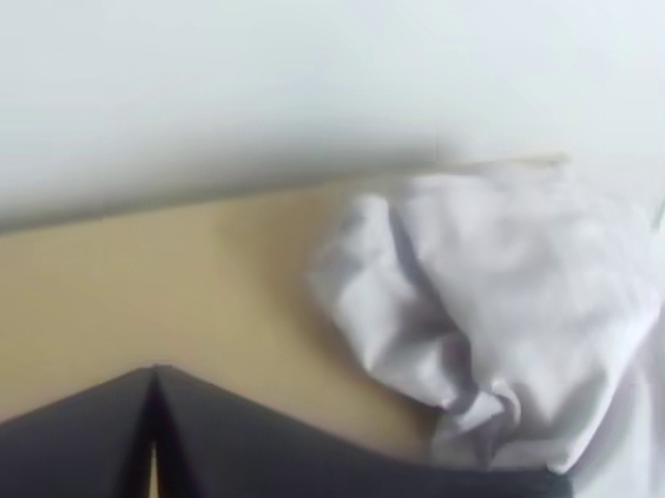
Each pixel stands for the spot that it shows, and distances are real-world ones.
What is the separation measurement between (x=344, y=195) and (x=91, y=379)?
0.811ft

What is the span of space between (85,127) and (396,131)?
32.0cm

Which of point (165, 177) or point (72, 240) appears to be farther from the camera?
point (165, 177)

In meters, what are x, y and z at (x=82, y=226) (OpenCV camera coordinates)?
(-0.215, -0.019, 0.484)

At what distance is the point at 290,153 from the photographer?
61.7 cm

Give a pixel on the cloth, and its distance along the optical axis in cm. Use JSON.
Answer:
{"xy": [540, 297], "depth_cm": 33.3}

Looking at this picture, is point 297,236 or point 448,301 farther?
point 297,236

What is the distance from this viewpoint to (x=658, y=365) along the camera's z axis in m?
0.316

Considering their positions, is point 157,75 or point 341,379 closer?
point 341,379

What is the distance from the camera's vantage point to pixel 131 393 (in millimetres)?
78

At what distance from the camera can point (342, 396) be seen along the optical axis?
363mm

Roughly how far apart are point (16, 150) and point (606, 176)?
2.357 ft

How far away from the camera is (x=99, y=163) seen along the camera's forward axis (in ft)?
1.894

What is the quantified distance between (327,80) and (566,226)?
290 millimetres

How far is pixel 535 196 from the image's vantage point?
1.300 feet

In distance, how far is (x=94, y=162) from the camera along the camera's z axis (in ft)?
1.883

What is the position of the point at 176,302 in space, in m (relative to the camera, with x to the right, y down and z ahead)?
(-0.112, 0.039, 0.420)

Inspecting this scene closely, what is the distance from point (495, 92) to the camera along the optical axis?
0.614 m
